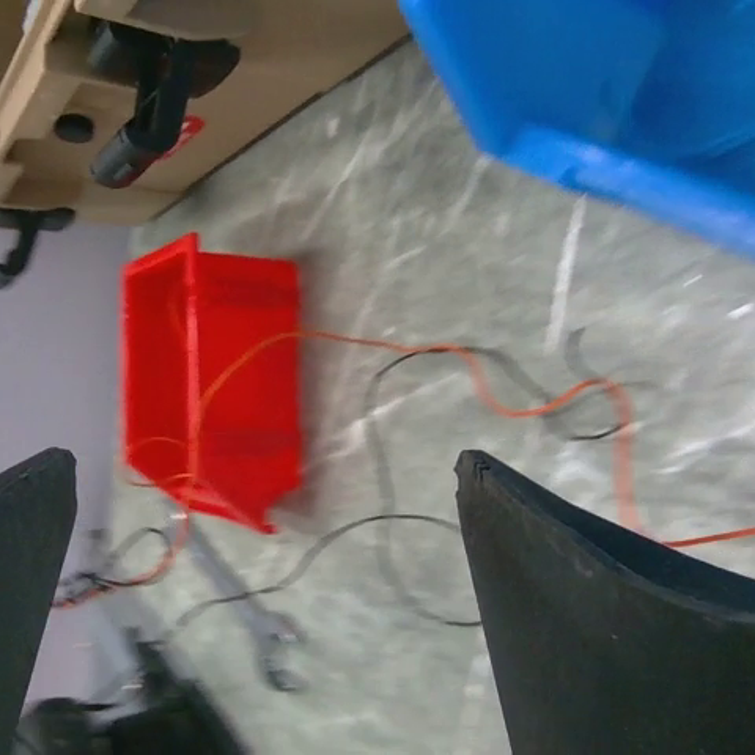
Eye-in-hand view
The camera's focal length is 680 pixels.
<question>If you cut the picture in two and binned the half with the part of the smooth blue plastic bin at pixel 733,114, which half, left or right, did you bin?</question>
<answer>Right.</answer>
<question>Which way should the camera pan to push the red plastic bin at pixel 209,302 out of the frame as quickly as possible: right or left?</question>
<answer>Right.</answer>
